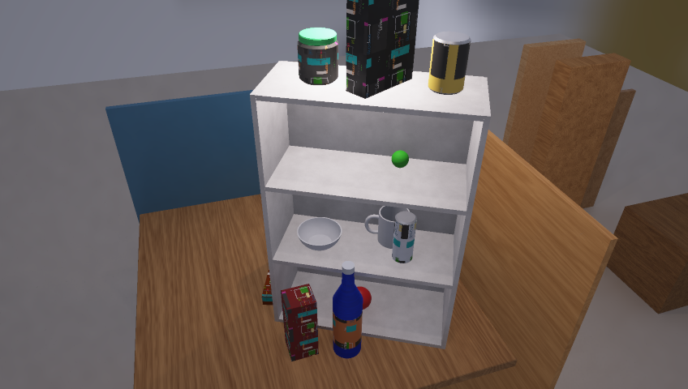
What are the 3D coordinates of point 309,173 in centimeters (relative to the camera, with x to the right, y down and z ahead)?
(-8.3, -5.0, 118.4)

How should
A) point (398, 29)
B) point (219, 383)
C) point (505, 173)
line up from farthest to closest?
point (505, 173) → point (219, 383) → point (398, 29)

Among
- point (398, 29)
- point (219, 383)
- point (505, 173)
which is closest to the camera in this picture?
point (398, 29)

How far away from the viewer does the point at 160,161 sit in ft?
5.646

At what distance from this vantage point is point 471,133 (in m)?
1.171

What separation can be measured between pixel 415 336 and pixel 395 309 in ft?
0.350

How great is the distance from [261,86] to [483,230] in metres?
0.947

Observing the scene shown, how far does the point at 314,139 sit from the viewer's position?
127.1 centimetres

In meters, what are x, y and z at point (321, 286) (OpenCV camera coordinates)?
(-0.068, 0.281, 1.503)

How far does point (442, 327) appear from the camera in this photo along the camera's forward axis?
1358 mm

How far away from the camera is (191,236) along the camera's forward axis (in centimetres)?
171.2

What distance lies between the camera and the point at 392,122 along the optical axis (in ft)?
3.938

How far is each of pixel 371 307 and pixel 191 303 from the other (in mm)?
535

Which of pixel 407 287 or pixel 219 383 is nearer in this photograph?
pixel 219 383

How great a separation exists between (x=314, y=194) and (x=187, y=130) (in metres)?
0.767

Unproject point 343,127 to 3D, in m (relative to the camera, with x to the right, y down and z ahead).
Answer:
(-0.001, -0.168, 1.234)

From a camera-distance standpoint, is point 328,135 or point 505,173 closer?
point 328,135

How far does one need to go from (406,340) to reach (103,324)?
6.181 feet

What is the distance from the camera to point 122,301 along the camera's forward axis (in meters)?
2.681

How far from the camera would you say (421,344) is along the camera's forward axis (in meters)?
1.341

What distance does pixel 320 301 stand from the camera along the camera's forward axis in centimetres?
145.5

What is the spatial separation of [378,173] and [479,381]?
43.26 inches

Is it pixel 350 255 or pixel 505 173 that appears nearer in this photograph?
pixel 350 255
